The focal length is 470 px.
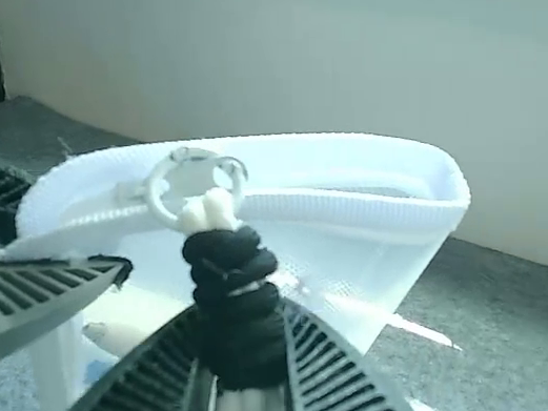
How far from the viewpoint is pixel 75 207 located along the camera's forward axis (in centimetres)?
11.5

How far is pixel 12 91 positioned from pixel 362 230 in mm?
751

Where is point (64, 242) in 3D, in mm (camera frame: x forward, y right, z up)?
(116, -51, -9)

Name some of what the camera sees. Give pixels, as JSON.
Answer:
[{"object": "black cord", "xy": [236, 274]}]

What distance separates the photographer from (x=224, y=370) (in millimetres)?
97

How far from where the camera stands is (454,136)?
457mm

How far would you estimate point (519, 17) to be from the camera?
388 millimetres

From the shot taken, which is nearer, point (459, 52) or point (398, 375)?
point (398, 375)

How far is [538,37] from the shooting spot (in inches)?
15.29

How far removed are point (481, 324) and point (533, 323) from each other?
0.047 metres

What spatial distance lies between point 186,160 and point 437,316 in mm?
334

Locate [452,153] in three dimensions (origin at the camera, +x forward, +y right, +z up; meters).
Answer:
(0.466, 0.176, 0.051)

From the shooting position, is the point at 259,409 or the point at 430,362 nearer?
the point at 259,409

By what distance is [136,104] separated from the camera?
626 millimetres

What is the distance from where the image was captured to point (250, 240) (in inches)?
3.93

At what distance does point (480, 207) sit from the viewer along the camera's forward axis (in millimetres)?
477

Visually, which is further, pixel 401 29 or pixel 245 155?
pixel 401 29

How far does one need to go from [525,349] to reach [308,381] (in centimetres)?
34.5
